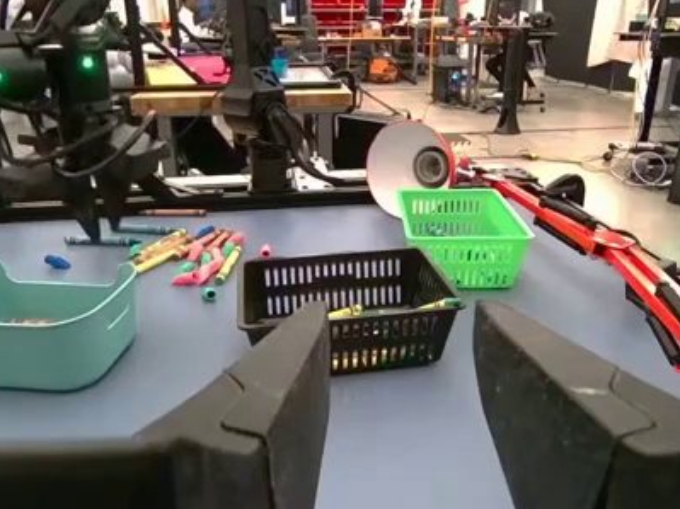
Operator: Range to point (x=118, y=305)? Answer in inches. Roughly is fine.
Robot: 16 inches.
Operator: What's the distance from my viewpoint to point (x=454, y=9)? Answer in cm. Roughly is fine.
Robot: 460 centimetres.
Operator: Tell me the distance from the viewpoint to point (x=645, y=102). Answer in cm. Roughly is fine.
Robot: 421 centimetres.
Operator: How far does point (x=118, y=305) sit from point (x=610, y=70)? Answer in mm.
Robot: 5228 millimetres.
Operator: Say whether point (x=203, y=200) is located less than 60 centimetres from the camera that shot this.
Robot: No.
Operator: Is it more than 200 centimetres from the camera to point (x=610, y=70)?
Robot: Yes.
